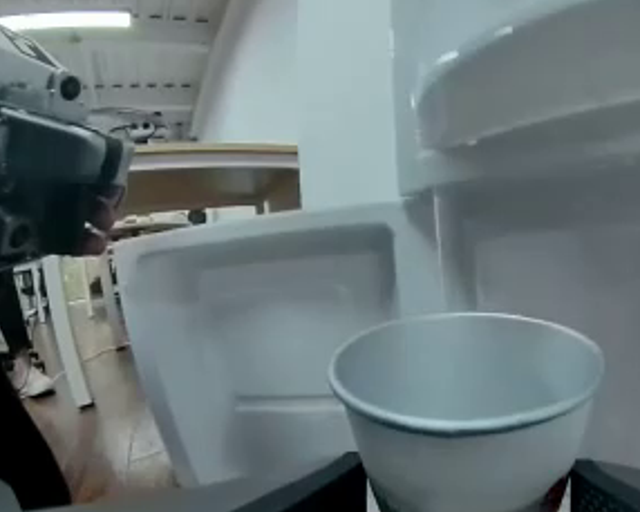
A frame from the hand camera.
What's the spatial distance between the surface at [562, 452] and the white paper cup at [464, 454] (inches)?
Approximately 0.9 inches.
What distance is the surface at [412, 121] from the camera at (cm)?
I'd say 22.6 centimeters.
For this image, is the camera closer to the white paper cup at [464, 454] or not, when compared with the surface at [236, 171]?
yes
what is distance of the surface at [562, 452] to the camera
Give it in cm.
Maybe 4.9 centimeters.
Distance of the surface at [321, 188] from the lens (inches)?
33.3 inches or so.
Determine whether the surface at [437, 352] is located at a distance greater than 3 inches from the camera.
yes
